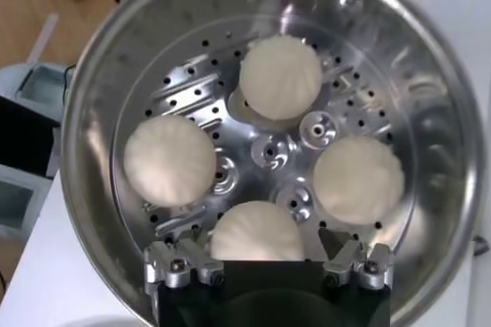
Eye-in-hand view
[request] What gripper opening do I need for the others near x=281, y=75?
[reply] The others near x=281, y=75: about 73 millimeters.
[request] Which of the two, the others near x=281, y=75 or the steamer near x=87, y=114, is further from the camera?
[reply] The others, I'd say.
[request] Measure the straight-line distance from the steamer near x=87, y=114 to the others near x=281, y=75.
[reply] ~154 millimeters
